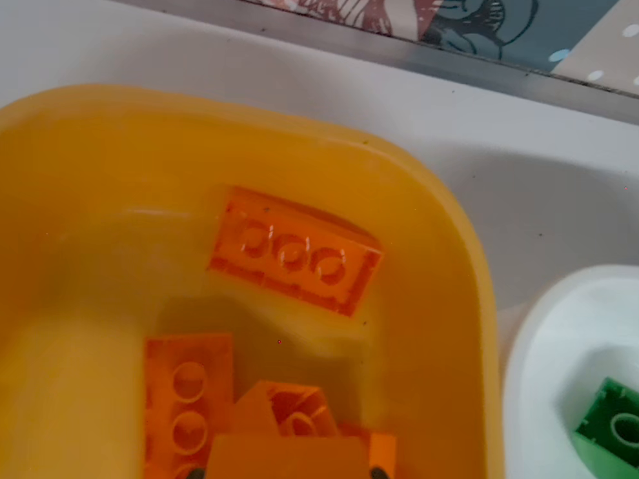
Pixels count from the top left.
If the orange brick at column 288, row 247 and the green brick at column 628, row 438 traded places, would the green brick at column 628, row 438 then be on the right or left of the orange brick at column 288, row 247 in the photo?
left
Someone facing the camera is told to glance toward the green brick at column 628, row 438. With 12 o'clock straight ahead, should they glance nearer 9 o'clock or 3 o'clock?
9 o'clock
Scrolling through this picture from its lower end, which of the orange brick at column 288, row 247 or the green brick at column 628, row 438 do you come across first?
the green brick
Treating the picture as a map oriented with north at the top, which is further south: the orange brick at column 288, row 247 or the green brick at column 628, row 438?
the green brick
